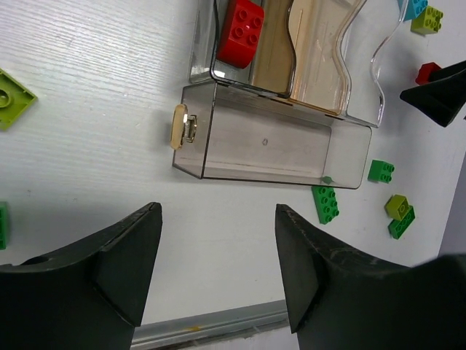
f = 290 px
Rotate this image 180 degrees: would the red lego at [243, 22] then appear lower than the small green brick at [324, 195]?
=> yes
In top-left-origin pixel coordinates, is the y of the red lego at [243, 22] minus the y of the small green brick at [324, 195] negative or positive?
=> negative
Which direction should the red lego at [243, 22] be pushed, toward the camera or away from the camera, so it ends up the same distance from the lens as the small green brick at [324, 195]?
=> away from the camera
